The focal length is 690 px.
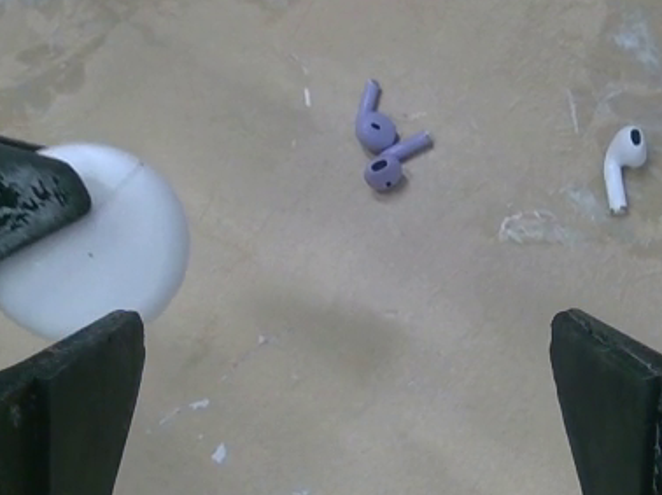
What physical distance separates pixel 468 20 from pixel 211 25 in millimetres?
124

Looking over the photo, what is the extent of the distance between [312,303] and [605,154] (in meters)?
0.130

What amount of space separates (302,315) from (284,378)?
26mm

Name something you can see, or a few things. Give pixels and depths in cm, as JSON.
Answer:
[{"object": "case", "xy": [112, 261], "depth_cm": 16.3}]

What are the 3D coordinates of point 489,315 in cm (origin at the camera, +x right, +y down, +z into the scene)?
(6.0, 2.6, 26.0)

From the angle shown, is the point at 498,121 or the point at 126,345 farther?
the point at 498,121

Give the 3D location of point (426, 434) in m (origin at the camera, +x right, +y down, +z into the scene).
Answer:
(0.036, 0.070, 0.255)

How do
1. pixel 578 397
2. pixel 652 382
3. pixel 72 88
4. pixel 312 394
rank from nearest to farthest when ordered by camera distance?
pixel 652 382
pixel 578 397
pixel 312 394
pixel 72 88

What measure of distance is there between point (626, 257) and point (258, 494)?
0.545 feet

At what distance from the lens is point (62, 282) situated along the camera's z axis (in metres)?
0.160

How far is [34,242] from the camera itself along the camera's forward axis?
151 millimetres

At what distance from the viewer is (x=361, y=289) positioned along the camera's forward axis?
0.911 feet

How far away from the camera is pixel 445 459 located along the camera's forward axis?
250 millimetres

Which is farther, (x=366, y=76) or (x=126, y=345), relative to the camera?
(x=366, y=76)

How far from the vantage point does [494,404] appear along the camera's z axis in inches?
9.88

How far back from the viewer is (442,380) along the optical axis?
259mm

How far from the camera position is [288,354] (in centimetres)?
27.8

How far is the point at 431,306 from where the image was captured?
268 mm
